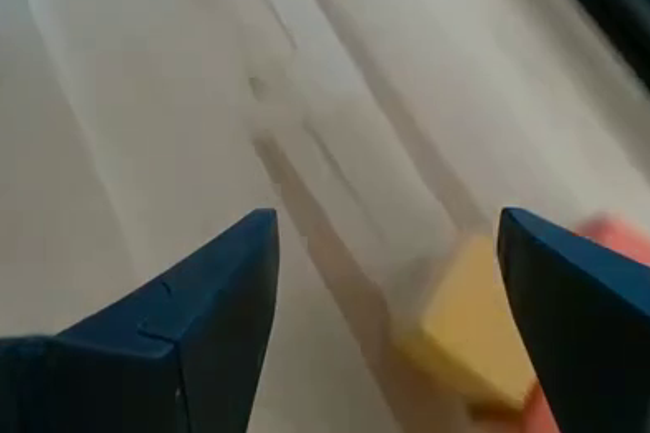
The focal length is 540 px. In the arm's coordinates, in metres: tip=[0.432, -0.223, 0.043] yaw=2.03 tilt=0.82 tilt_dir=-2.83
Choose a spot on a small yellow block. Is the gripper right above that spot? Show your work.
Small yellow block: pixel (460, 341)
Spot straight below the gripper: (353, 279)
Gap right in the image ≈ 0.021 m
Gap up in the image ≈ -0.018 m
Image right, in the arm's axes = (cos(yaw), sin(yaw)) = (cos(2.03), sin(2.03)) = (-0.443, 0.896)
Image up, in the arm's axes = (-sin(yaw), cos(yaw)) = (-0.896, -0.443)
Move = gap right × image right + gap up × image up = 0.021 × (-0.443, 0.896) + (-0.018) × (-0.896, -0.443) = (0.007, 0.027) m
Goal = tip + move = (0.432, -0.223) + (0.007, 0.027) = (0.439, -0.196) m
Distance to move = √(0.007² + 0.027²) = 0.028 m
Lined up (within 0.02 m)? 0.028 ≥ 0.02, so no
